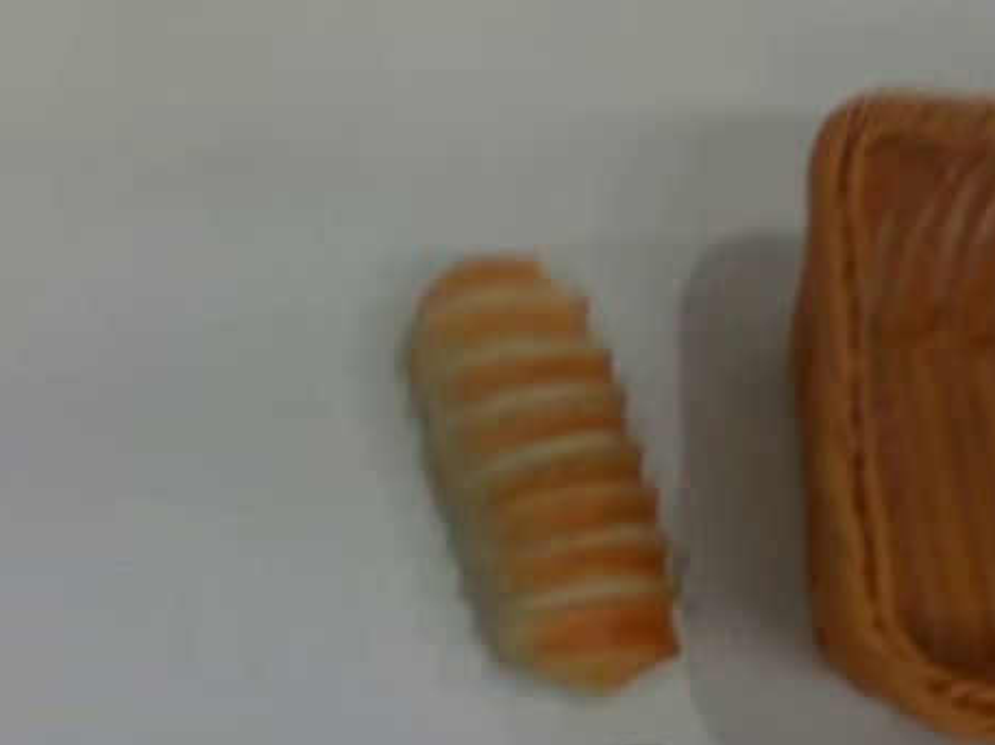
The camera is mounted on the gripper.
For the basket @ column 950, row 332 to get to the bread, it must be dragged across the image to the left.
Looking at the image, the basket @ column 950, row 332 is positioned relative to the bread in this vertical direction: up.
